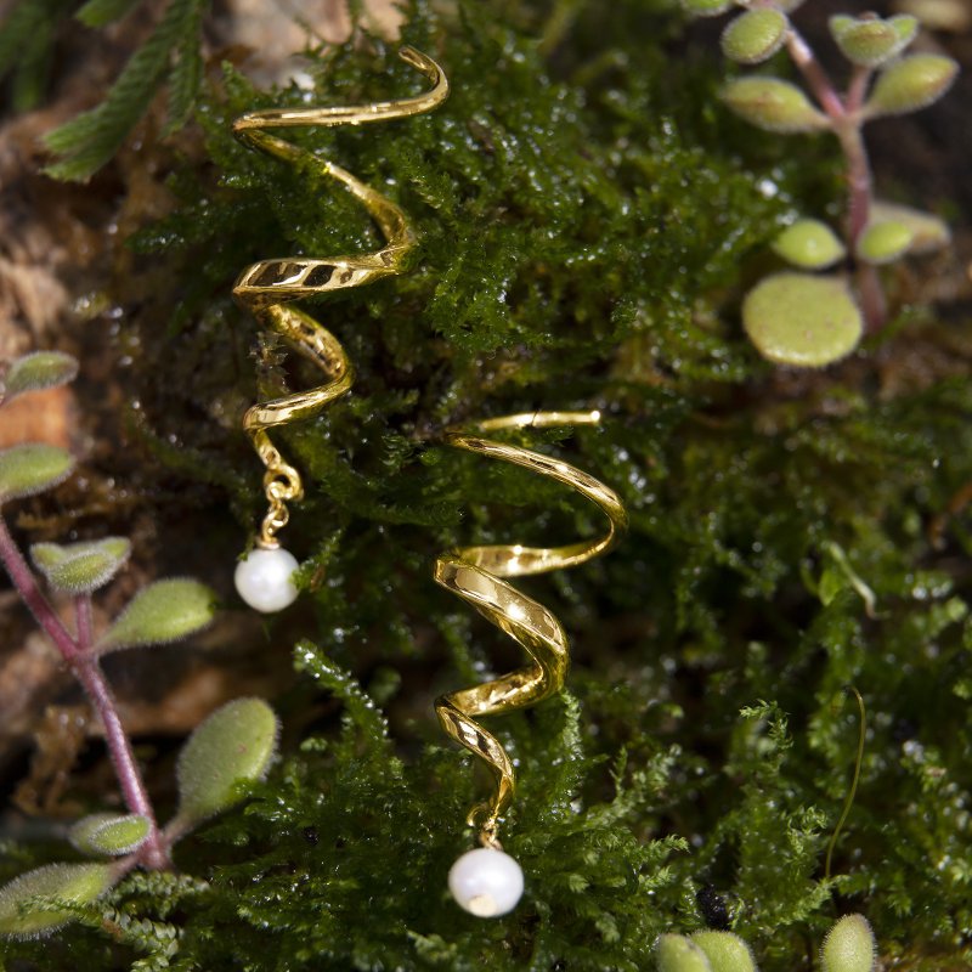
1. Which one is less deep in the scene, the pink plant stem at (854, 163) or the gold spiral earring at (297, 325)?
The gold spiral earring
2. If you measured the round green leaf at (225, 757) with a tape, what would you get along its longest side?
0.5 inches
3. How wide does the hand have to open to take the gold spiral earring at (297, 325)?
0.5 inches
4. How long is the gold spiral earring at (297, 325) in reality?
1.9 inches
5. Looking at this photo, what's the depth of the pearl bead at (486, 882)?
4.5 inches
